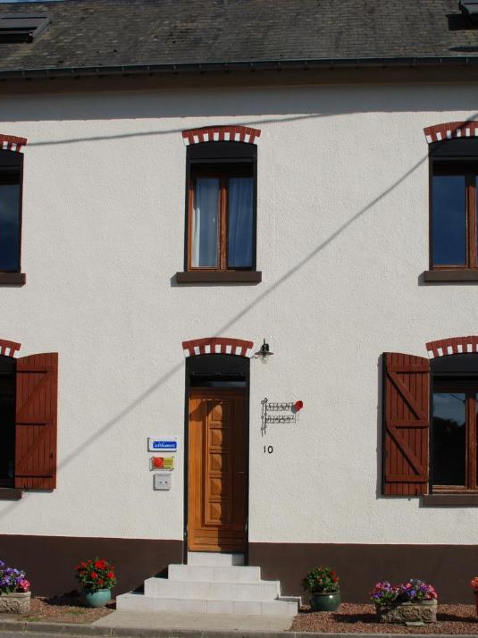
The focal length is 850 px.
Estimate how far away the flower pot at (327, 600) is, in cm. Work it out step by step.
Edges: (309, 602), (340, 602)
Actual size ≈ 37.8 cm
Size in the image = 340 − 309 = 31 px
Depth = focal length × actual size / size in the image = 850 × 37.8 / 31 = 1036.5 cm
